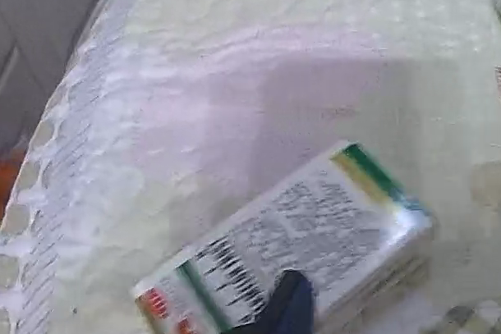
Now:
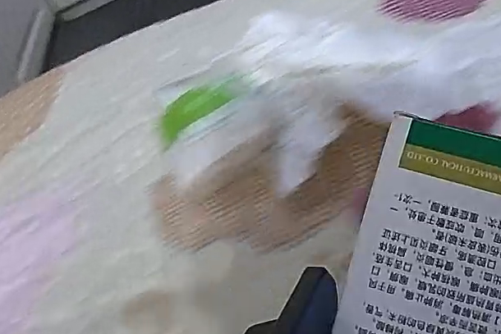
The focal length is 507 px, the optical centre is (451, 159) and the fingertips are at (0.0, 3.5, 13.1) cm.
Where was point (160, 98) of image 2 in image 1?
out of view
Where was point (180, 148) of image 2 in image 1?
out of view
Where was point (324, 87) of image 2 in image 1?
out of view
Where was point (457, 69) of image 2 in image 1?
out of view
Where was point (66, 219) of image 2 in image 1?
[370, 66]
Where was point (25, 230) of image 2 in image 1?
[304, 59]
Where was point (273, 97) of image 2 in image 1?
out of view
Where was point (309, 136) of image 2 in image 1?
out of view
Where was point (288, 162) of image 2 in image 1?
out of view
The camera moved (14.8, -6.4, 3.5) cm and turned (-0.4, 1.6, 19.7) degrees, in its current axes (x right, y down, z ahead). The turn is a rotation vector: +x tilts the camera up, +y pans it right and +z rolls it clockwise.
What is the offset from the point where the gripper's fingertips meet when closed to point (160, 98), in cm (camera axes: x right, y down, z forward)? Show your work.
In image 1: out of view, so can't triangulate
Estimated depth ≈ 23.0 cm
Right of the camera ≈ -15.1 cm
Down from the camera ≈ -3.2 cm
Offset = (right, down, depth) − fingertips = (-15.1, -3.2, 23.0) − (0.0, 3.5, 13.1) = (-15.1, -6.7, 9.9) cm
Would the fingertips close on that exact spot? no
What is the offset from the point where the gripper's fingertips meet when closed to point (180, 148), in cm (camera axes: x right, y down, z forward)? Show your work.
In image 1: out of view, so can't triangulate
Estimated depth ≈ 21.0 cm
Right of the camera ≈ -12.5 cm
Down from the camera ≈ -0.5 cm
Offset = (right, down, depth) − fingertips = (-12.5, -0.5, 21.0) − (0.0, 3.5, 13.1) = (-12.5, -4.0, 7.9) cm
Would the fingertips close on that exact spot? no
